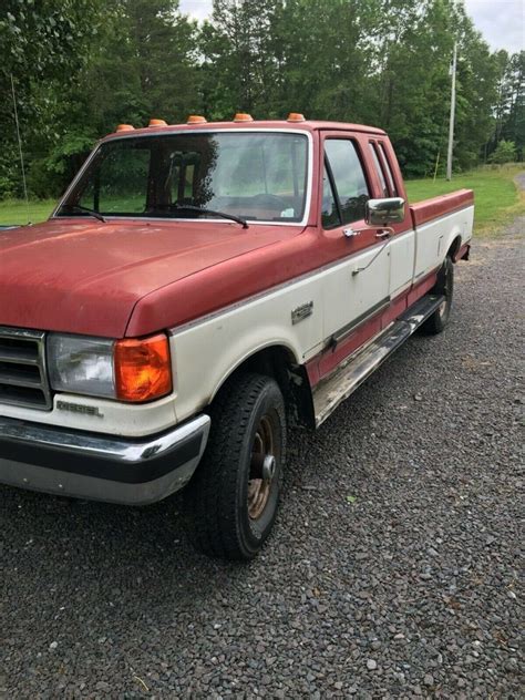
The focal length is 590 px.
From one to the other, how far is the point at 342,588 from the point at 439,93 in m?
59.1

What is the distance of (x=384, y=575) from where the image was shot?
2697 mm

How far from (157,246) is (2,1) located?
5.32 metres

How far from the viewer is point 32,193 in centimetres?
3441

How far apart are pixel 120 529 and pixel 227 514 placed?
31.4 inches

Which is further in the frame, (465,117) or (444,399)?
(465,117)

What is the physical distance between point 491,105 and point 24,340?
7813 cm

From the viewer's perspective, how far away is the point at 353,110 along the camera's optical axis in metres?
45.8

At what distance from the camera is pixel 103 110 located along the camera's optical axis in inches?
1608

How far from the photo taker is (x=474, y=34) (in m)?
69.3

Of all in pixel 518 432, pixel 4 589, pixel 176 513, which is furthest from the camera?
pixel 518 432

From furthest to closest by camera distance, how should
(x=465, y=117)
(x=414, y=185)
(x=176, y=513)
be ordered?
(x=465, y=117)
(x=414, y=185)
(x=176, y=513)

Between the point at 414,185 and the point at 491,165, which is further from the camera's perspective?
the point at 491,165

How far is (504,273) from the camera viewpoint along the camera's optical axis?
963 cm

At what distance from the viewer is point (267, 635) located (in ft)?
7.79

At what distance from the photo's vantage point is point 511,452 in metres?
3.82

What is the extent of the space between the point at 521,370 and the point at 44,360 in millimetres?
4397

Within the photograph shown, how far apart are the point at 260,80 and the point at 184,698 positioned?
52644 mm

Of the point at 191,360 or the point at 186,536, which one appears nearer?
the point at 191,360

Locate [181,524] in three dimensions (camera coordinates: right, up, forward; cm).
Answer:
(-42, -90, 308)

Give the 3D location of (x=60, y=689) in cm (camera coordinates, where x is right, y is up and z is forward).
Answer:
(-72, -121, 212)

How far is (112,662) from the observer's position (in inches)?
88.2

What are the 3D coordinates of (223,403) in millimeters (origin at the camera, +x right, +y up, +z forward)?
(-172, -235, 2602)
